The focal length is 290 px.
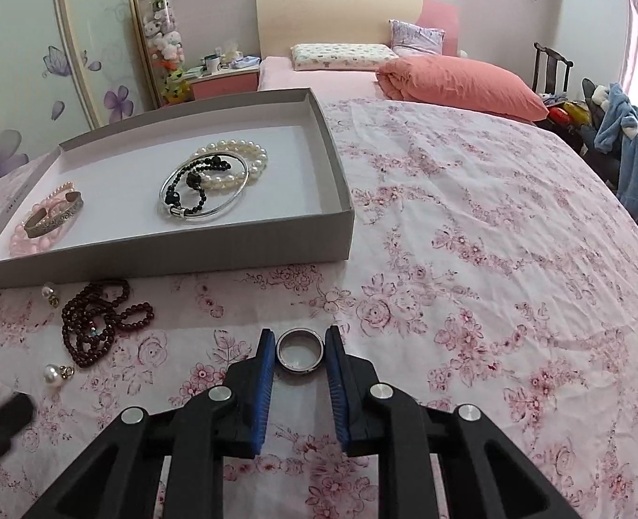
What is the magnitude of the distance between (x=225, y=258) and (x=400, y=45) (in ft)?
6.968

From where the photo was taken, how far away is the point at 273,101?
26.6cm

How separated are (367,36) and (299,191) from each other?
2.081m

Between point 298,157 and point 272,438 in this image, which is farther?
point 298,157

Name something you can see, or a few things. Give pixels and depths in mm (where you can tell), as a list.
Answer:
- dark red bead string (96, 319)
- silver ring (300, 357)
- metal bangle (48, 220)
- pink quilt (457, 83): 858 mm
- grey tray (169, 253): 132 mm

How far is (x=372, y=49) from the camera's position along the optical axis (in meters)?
1.470

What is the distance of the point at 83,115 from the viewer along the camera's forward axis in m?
0.989

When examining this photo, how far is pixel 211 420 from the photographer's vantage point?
63 millimetres

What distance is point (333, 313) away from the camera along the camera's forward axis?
13.7 cm

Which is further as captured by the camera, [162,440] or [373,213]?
[373,213]

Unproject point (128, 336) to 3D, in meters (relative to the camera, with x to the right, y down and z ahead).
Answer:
(-0.098, 0.040, 0.124)

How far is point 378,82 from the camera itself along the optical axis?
1245mm

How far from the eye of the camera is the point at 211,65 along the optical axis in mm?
1502

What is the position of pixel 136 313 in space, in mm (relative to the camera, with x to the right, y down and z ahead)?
(-97, 29, 132)

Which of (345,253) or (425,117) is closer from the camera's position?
(345,253)

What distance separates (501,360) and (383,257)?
86 mm

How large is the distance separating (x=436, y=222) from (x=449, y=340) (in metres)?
0.083

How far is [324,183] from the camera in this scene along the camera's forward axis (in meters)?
0.192
